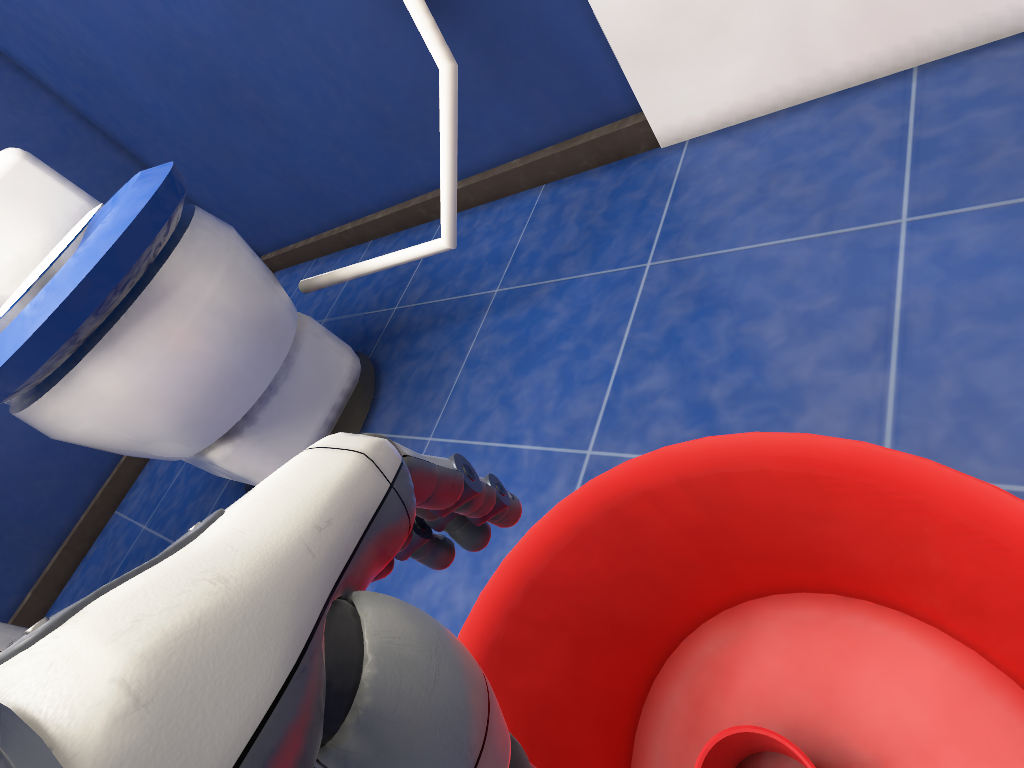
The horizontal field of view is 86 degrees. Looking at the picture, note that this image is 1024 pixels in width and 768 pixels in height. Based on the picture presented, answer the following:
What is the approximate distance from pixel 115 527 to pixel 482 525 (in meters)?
1.775

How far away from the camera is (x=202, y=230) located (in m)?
0.809

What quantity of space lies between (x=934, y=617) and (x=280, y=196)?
172.7cm

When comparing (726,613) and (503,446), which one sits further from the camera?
(503,446)

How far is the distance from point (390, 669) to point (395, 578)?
75.9 cm

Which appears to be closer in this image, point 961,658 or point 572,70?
point 961,658

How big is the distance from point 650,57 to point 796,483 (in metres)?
0.775

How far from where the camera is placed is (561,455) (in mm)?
735

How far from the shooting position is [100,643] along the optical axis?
0.065m

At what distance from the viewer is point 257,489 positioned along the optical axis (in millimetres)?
110

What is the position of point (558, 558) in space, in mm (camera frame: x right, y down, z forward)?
(33, 123, 386)

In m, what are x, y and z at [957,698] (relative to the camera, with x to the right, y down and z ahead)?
(0.319, 0.225, 0.391)

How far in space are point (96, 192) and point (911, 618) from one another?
2.099 metres

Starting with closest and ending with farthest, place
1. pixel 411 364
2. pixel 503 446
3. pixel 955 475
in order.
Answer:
pixel 955 475
pixel 503 446
pixel 411 364

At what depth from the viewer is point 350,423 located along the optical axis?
1082 millimetres

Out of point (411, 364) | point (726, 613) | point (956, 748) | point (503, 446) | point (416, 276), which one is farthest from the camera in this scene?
point (416, 276)

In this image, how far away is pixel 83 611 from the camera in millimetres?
72

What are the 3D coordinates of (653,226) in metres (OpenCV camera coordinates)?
(0.228, -0.254, 0.881)

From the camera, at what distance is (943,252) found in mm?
578

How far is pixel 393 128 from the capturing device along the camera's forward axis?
1220mm

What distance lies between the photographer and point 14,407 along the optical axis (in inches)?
32.30

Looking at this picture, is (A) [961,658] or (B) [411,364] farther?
(B) [411,364]

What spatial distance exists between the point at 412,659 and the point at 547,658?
35.7cm
